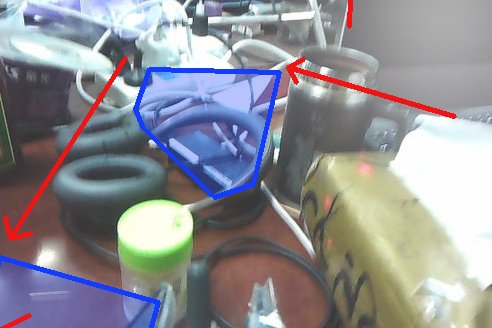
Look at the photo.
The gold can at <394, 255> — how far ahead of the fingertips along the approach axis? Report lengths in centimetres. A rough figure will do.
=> 13 centimeters
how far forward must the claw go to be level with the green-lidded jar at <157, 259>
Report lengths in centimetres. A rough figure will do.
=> 12 centimeters
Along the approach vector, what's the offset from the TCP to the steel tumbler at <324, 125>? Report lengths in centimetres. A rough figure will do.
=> 27 centimeters
